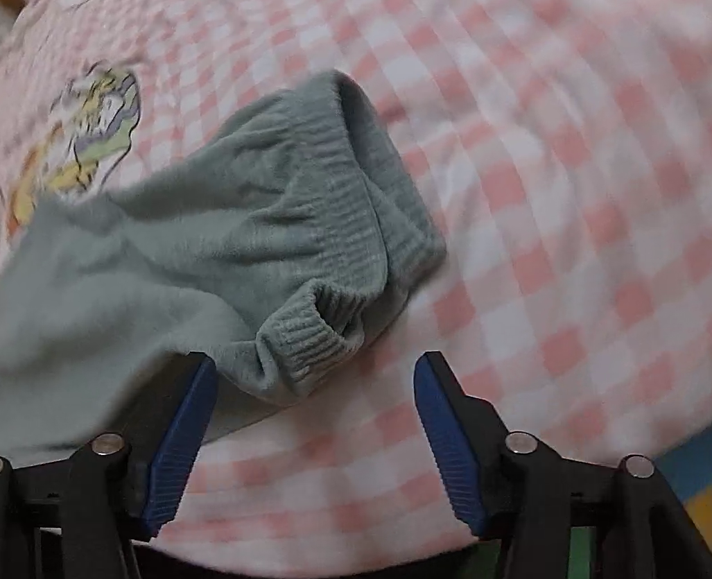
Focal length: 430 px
<question>Give the depth of point (150, 272) relative to the camera.
A: 0.214 meters
B: 0.440 meters
C: 0.104 meters
D: 0.904 meters</question>
<answer>A</answer>
<question>Say which is nearer to the lens: point (434, 70) or point (545, 416).
A: point (434, 70)
B: point (545, 416)</question>
<answer>B</answer>
<question>How far away does point (73, 234) sit from the point where this was shot?
A: 0.548 meters
B: 0.254 meters
C: 1.184 meters
D: 2.555 meters</question>
<answer>B</answer>
<question>please estimate depth for point (365, 89)
A: 0.100 meters
B: 0.198 meters</question>
<answer>B</answer>
<question>How far back from the lens is point (219, 231)?
A: 0.104 meters
B: 0.190 meters</question>
<answer>B</answer>
<question>Judge whether point (367, 390) lies more than 0.14 meters away from the camera.
A: Yes
B: No</question>
<answer>A</answer>
<question>What is the true 3D distance from point (434, 70) to point (73, 234)?
A: 0.552 meters
B: 0.259 meters
C: 1.176 meters
D: 0.122 meters</question>
<answer>B</answer>
